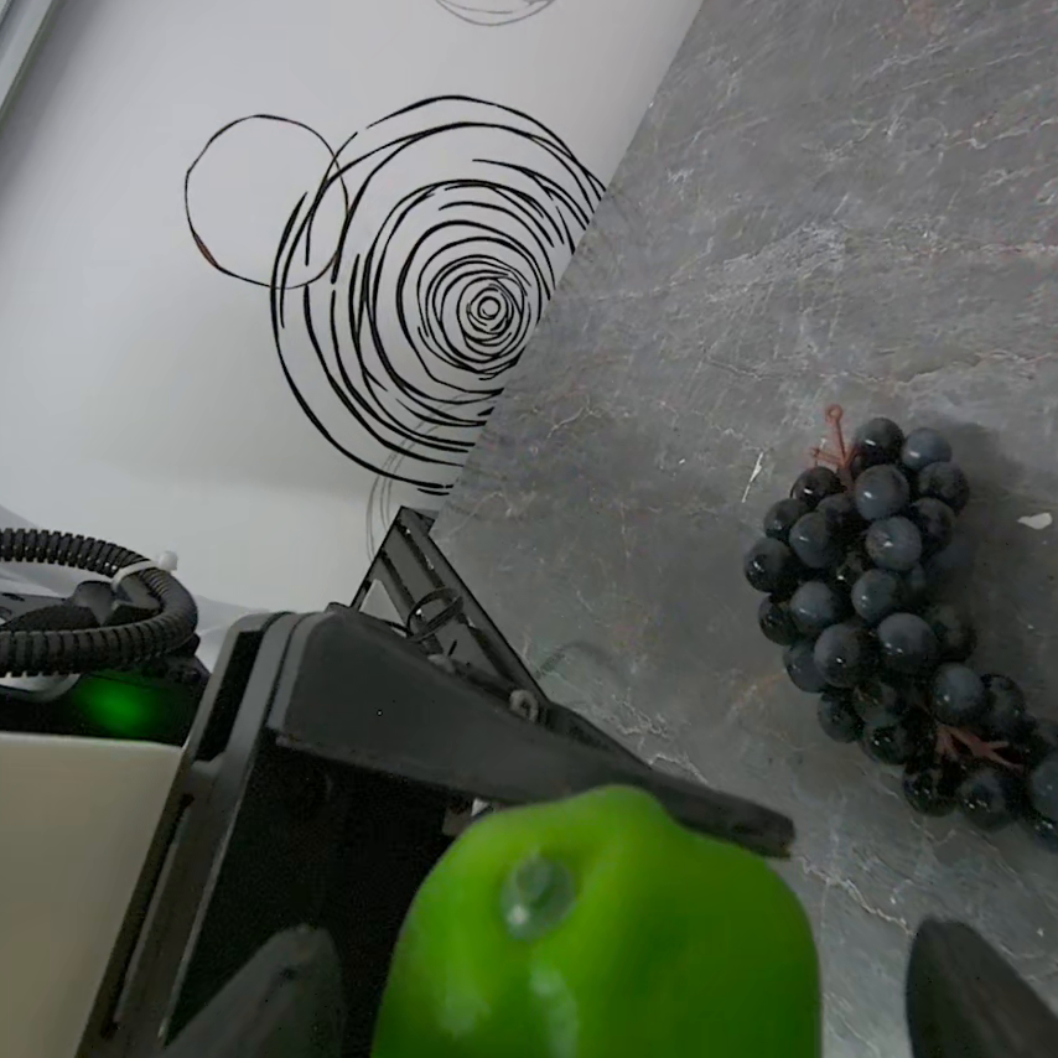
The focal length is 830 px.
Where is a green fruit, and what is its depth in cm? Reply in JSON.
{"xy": [587, 1014], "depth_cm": 7.7}
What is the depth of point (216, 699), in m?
0.144
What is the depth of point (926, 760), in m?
0.268
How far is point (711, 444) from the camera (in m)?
0.452
